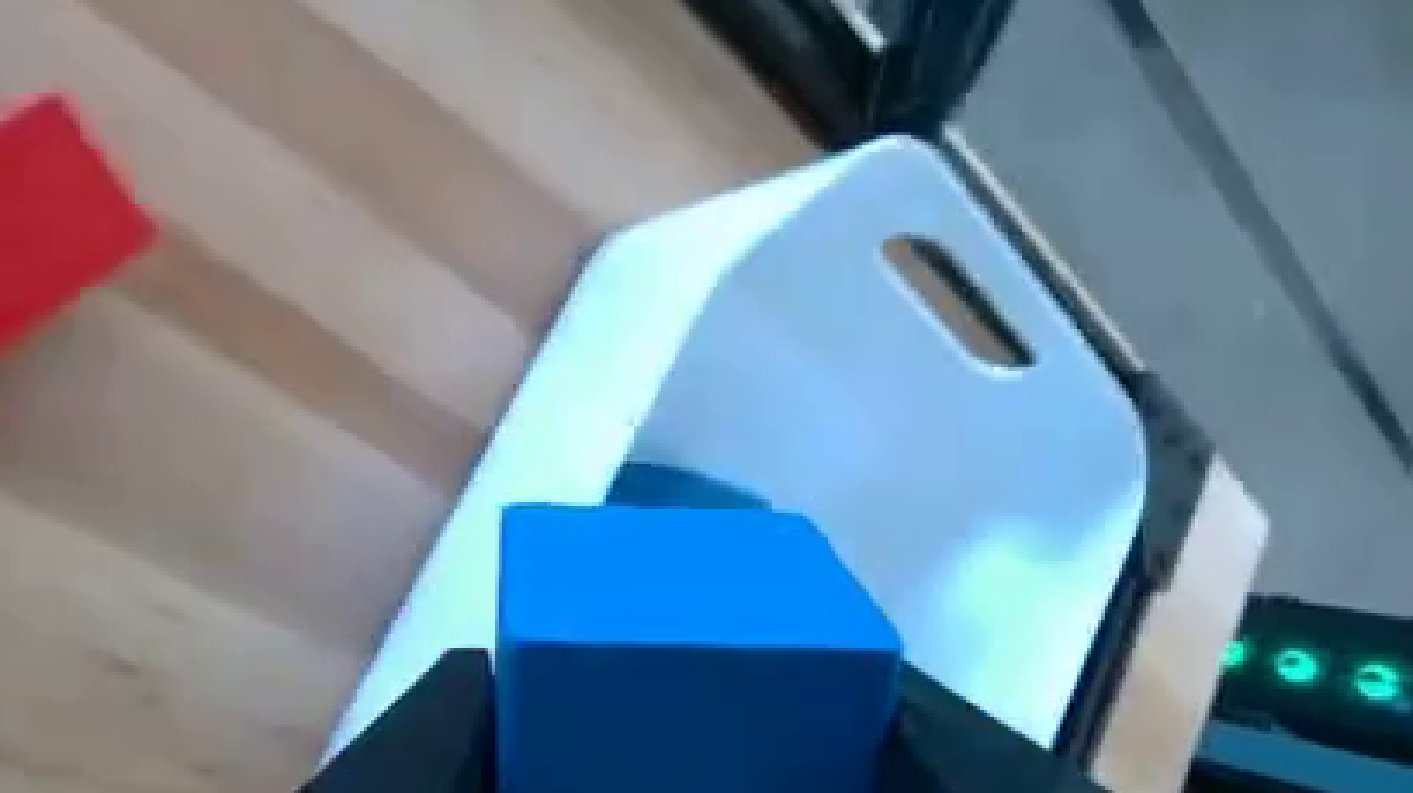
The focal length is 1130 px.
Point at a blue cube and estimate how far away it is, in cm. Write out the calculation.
Position in the image: (677, 687)
Opposite edges: (496, 741), (884, 741)
Span in pixels = 884 - 496 = 388 px
Real span ≈ 2.9 cm
Distance from the camera = focal length * real span / span in pixels = 1130 * 2.9 / 388 = 8.4 cm
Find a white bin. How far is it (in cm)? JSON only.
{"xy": [555, 396], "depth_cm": 25.5}
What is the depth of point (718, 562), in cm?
9.8
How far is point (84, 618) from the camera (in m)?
0.224
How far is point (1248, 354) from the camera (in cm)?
274.4
